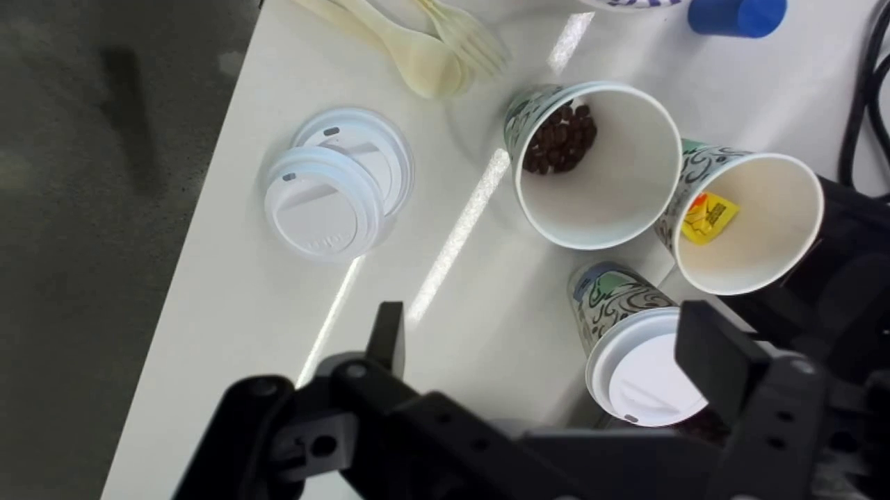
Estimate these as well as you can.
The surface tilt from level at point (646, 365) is 1 deg.
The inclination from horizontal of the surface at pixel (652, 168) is 86 deg.
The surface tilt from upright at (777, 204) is 9 deg.
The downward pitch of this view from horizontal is 65 deg.
